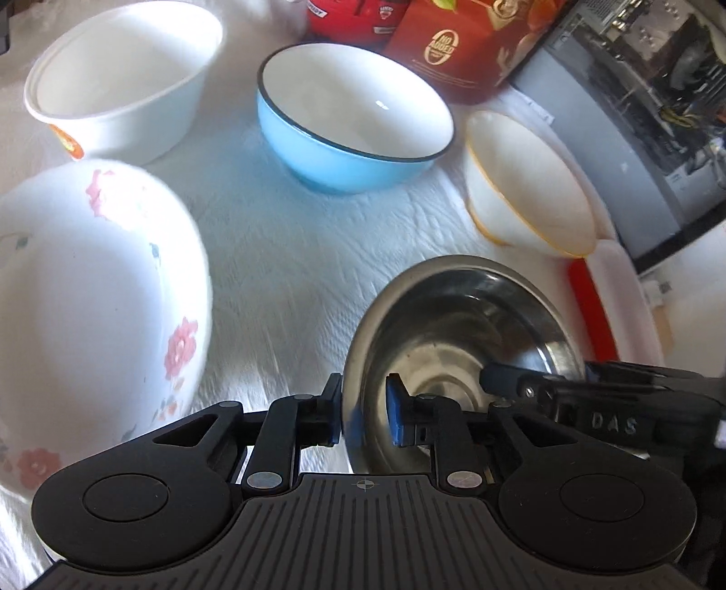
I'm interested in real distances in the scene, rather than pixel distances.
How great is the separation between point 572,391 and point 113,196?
0.257 metres

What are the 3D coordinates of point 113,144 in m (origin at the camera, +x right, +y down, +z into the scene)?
(-0.148, -0.092, 0.142)

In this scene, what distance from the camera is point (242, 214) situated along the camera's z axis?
0.207 metres

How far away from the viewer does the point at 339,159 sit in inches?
6.59

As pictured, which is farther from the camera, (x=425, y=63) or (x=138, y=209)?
(x=425, y=63)

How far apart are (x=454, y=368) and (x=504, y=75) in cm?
38.5

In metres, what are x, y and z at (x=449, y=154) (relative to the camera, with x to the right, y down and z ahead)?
(0.084, -0.146, 0.309)

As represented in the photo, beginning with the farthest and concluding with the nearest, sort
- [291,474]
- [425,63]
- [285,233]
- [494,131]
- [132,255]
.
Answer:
[425,63]
[494,131]
[285,233]
[132,255]
[291,474]

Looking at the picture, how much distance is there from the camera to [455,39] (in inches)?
10.30

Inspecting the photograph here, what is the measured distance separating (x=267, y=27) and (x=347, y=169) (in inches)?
9.94

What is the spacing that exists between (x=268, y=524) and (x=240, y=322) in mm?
147

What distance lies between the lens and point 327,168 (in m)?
0.176

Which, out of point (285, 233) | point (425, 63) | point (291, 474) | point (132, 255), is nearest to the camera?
point (291, 474)

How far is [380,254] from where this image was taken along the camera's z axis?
9.20 inches

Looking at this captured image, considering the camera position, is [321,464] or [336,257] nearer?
[321,464]

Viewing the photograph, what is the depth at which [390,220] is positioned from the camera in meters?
0.249

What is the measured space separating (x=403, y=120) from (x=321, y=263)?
5.14 inches

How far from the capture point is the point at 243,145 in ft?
0.745

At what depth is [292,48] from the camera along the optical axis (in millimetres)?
187

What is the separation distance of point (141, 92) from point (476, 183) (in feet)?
0.938

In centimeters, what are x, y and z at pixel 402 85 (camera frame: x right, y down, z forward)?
(2.9, -17.0, 22.8)

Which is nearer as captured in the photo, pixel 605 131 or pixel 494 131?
pixel 494 131

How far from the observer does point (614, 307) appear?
31.9cm
